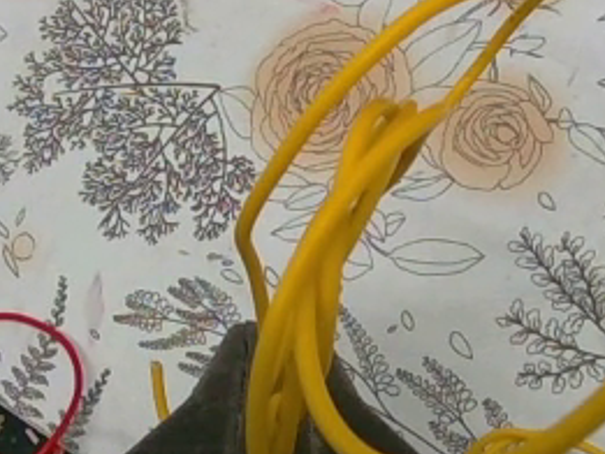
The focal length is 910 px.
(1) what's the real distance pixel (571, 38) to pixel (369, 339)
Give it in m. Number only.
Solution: 0.082
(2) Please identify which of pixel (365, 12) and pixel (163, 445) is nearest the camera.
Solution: pixel (163, 445)
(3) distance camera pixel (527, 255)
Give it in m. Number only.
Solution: 0.199
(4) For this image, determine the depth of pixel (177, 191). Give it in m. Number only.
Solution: 0.231
